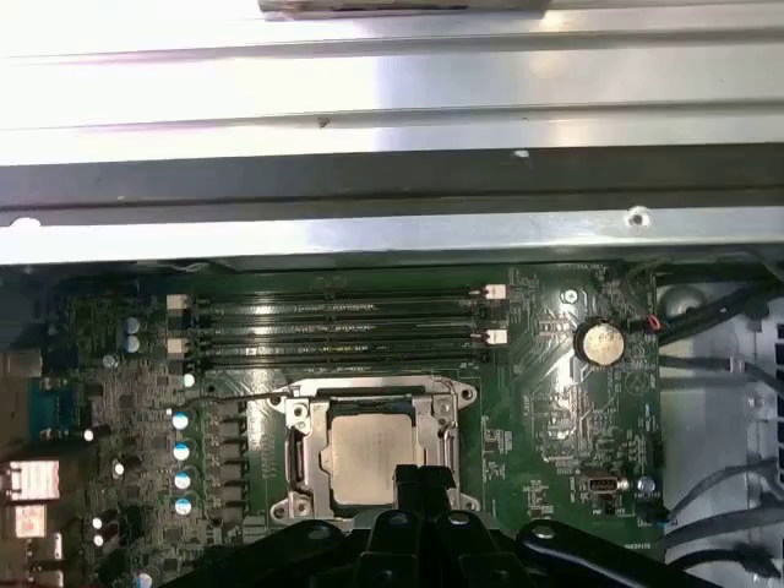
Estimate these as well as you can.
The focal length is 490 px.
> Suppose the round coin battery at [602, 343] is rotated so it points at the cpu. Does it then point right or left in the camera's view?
left
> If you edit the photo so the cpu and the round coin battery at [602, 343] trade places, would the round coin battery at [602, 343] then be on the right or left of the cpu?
left
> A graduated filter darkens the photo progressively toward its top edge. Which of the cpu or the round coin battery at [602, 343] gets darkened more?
the round coin battery
